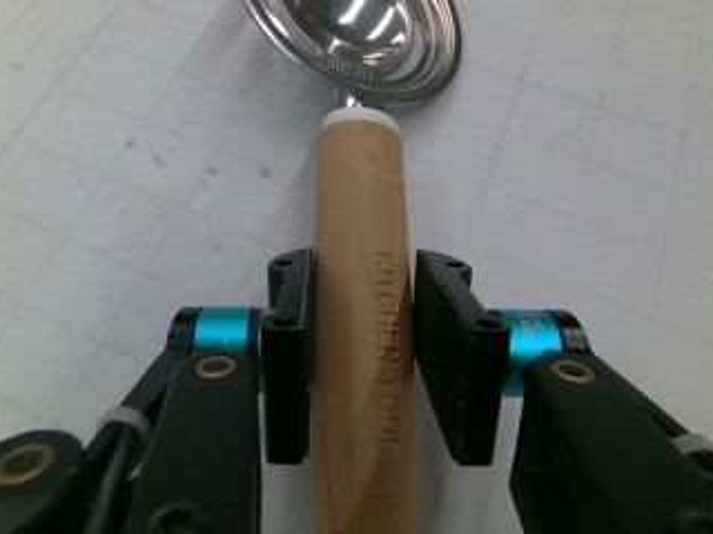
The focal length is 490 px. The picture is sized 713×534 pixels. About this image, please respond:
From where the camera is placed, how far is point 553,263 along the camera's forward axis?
0.425ft

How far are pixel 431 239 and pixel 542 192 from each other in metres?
0.036

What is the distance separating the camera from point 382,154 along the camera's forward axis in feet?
0.327

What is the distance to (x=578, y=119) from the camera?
14.9 cm

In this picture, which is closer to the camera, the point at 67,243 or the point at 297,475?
the point at 297,475

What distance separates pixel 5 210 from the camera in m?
0.120

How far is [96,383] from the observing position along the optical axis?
0.107 metres

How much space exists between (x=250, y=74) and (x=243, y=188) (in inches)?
1.57

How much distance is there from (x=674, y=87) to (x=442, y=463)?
0.444ft

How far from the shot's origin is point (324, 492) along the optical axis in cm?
8.0

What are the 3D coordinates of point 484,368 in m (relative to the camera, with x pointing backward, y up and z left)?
(-0.072, -0.015, -0.018)

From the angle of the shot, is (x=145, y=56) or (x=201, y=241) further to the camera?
(x=145, y=56)

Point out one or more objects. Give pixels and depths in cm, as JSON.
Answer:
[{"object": "light wooden handle", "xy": [364, 277], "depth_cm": 8.9}]

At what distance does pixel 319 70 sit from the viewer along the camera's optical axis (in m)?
0.122

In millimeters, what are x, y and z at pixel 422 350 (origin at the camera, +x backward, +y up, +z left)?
(-91, -15, -12)

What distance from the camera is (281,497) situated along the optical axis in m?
0.098

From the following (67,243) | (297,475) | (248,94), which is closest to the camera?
(297,475)
